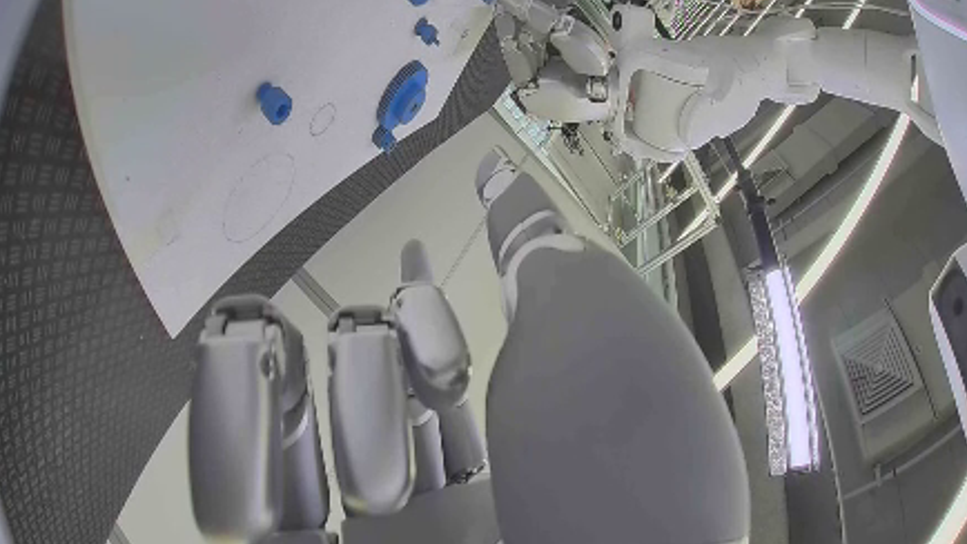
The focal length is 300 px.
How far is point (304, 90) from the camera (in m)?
0.14
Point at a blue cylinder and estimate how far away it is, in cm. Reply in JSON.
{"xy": [272, 101], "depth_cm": 10.2}
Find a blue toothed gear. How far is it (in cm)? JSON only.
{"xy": [406, 92], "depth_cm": 24.7}
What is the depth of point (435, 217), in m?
1.31
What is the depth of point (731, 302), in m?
2.04
